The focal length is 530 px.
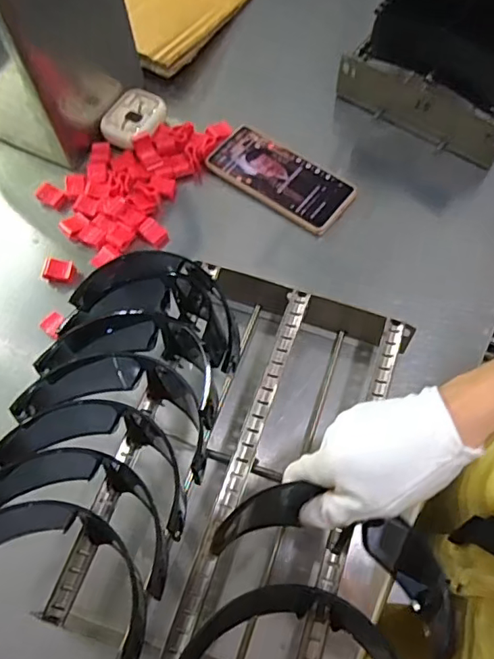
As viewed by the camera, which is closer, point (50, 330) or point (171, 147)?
point (50, 330)

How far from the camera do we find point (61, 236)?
0.585 m

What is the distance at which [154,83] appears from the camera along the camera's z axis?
0.703 metres

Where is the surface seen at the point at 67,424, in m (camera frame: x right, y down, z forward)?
(-0.136, 0.072, 0.417)

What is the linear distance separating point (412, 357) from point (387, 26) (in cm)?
36.0

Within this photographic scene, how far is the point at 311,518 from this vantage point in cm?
33.8

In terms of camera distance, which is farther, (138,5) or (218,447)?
(138,5)

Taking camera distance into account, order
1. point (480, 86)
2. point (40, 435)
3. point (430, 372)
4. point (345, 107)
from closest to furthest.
point (40, 435)
point (430, 372)
point (480, 86)
point (345, 107)

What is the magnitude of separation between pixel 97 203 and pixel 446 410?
1.433 ft

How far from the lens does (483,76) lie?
56.0 cm

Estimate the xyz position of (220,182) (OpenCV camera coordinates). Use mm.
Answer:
(-29, -166, 615)

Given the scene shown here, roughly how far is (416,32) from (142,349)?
0.445 meters

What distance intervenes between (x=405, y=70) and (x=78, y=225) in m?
0.403

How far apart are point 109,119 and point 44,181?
0.339ft

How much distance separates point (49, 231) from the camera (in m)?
0.589

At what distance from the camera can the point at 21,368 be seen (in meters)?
0.522

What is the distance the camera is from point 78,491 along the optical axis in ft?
1.341

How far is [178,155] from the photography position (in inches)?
24.33

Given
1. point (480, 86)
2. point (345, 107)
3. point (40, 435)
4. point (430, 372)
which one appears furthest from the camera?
point (345, 107)

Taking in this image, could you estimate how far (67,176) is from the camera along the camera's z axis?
617mm

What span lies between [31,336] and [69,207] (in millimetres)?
157

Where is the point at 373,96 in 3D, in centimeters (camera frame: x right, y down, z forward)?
(15.0, -27.5, 62.9)

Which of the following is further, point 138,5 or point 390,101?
point 138,5
